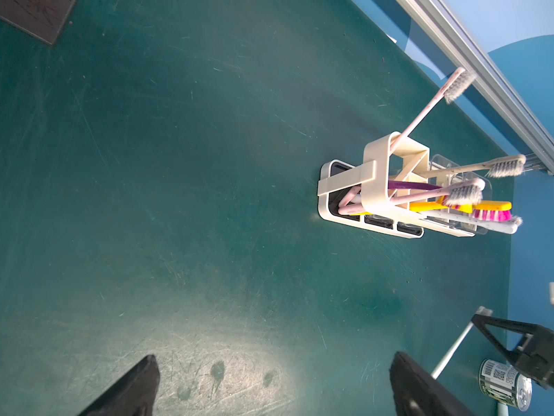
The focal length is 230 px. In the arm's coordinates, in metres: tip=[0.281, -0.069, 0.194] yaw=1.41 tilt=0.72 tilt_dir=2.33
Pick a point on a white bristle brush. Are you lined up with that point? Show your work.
White bristle brush: at (462, 78)
Going straight down, the gripper lands at: (196, 289)
Gap right in the image ≈ 0.178 m
Gap up in the image ≈ 0.172 m
Image right, in the arm's axes = (cos(yaw), sin(yaw)) = (cos(1.41), sin(1.41)) = (0.160, 0.987)
Image up, in the arm's axes = (-sin(yaw), cos(yaw)) = (-0.987, 0.160)
Move = gap right × image right + gap up × image up = 0.178 × (0.160, 0.987) + 0.172 × (-0.987, 0.160) = (-0.141, 0.203) m
Target = tip + move = (0.281, -0.069) + (-0.141, 0.203) = (0.140, 0.134) m
Distance to move = √((-0.141)² + 0.203²) = 0.247 m
Lined up (within 0.02 m)? 0.247 ≥ 0.02, so no
